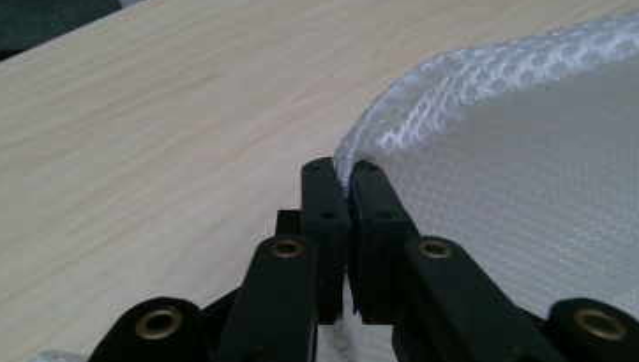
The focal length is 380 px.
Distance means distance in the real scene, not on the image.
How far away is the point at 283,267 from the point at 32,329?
0.226 meters

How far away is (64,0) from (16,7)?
17.5cm

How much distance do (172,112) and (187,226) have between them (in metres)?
0.091

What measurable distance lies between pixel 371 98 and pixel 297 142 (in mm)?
65

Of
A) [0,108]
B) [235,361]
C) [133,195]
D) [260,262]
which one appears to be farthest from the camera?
[0,108]

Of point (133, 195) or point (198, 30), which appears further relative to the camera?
point (198, 30)

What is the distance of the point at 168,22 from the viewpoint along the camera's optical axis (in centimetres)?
31.9

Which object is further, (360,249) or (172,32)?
(172,32)

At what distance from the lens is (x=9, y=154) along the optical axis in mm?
266

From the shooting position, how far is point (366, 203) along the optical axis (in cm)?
8.9

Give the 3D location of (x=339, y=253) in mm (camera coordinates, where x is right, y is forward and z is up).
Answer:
(4, 85, -16)

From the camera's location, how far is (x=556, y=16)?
0.316 m

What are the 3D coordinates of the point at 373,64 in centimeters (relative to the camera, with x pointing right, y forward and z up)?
(4.1, 29.5, 8.9)

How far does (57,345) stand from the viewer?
0.692 ft

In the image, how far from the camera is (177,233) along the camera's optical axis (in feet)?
0.783

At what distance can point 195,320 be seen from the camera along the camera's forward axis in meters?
0.061

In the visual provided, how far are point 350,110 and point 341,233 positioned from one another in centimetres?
20.4

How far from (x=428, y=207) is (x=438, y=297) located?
90mm

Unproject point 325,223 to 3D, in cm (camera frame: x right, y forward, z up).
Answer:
(0.1, 8.3, -0.9)

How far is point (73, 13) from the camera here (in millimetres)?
1380

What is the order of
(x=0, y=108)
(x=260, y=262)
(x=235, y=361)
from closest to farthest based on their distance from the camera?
1. (x=235, y=361)
2. (x=260, y=262)
3. (x=0, y=108)

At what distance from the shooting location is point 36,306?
0.220m

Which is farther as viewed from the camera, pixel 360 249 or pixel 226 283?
pixel 226 283
